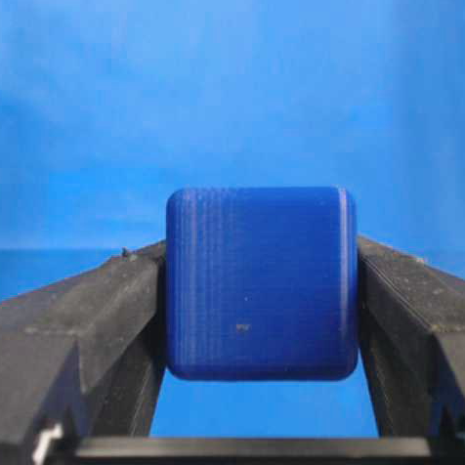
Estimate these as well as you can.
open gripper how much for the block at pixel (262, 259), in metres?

0.041

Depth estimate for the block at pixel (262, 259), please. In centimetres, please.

13.7

